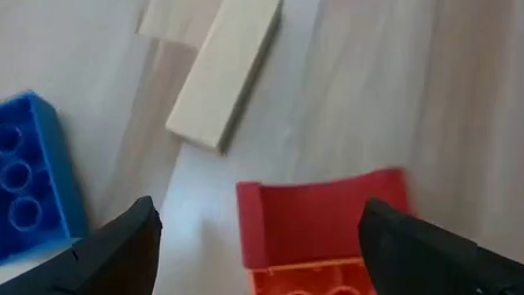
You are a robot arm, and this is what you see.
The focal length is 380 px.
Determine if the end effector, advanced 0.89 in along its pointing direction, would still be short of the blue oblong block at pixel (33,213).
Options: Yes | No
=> Yes
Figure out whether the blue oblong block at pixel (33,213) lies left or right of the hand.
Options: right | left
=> left
